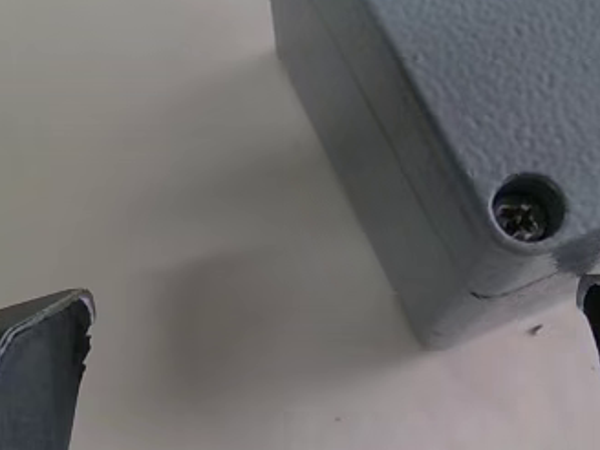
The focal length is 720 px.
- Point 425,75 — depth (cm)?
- 8.3 centimetres
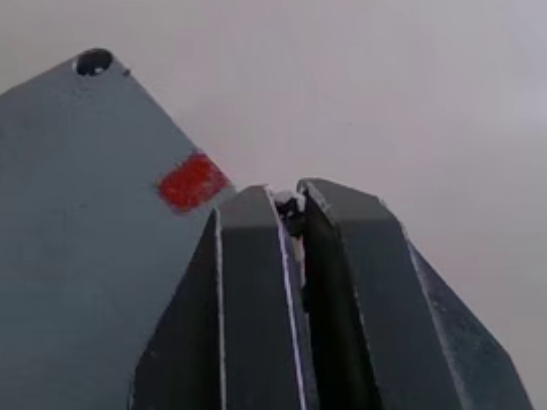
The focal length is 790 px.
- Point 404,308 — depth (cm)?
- 7.1 centimetres
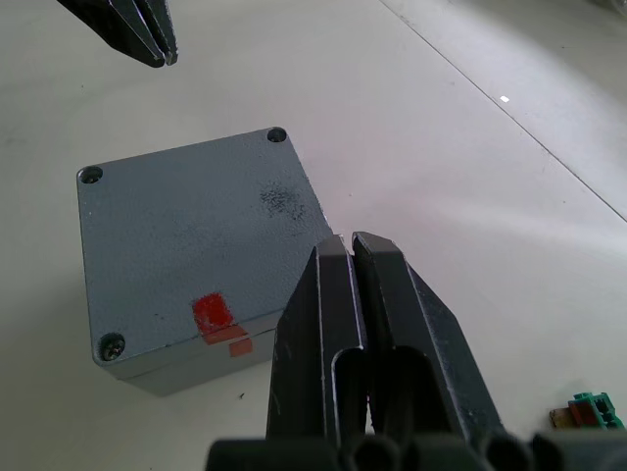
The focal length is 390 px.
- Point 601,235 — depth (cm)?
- 19.6 centimetres
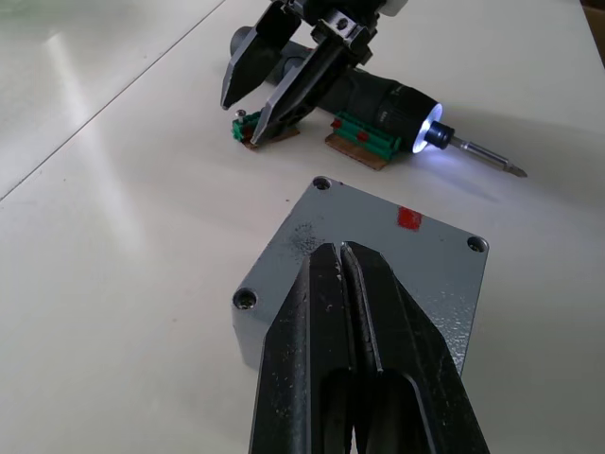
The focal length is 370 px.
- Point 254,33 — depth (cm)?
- 23.4 centimetres
